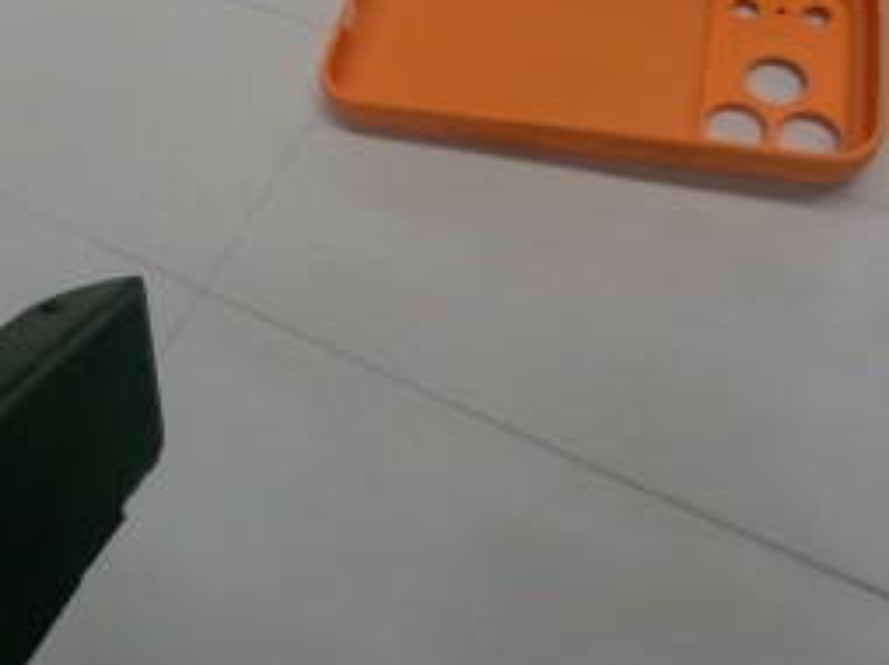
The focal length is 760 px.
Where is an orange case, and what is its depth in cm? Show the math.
Location: (561, 40)
Opposite edges: (342, 17), (882, 71)
Size in the image = sqrt((882 - 342)^2 + (71 - 17)^2) = 543 px
Physical size: about 15.8 cm
Depth = focal length * physical size / size in the image = 760 * 15.8 / 543 = 22.1 cm
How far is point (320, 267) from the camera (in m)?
0.206
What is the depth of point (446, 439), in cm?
18.3
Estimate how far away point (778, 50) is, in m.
0.219
